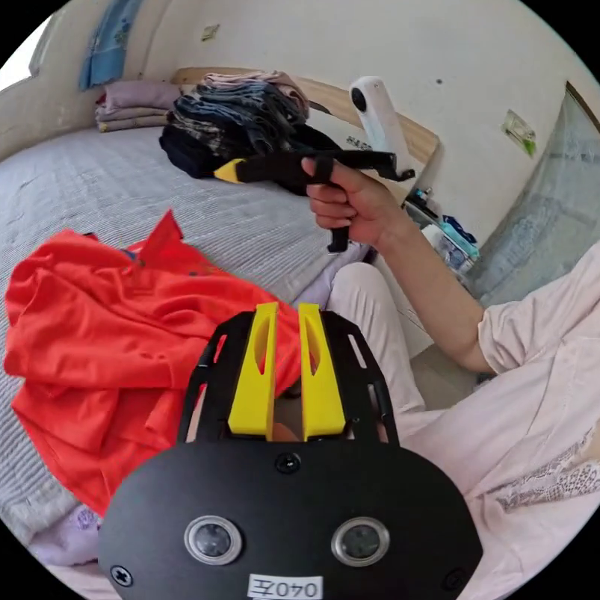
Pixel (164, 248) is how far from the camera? 34.9cm
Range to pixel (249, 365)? 8.1cm
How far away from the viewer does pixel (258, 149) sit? 68.9cm
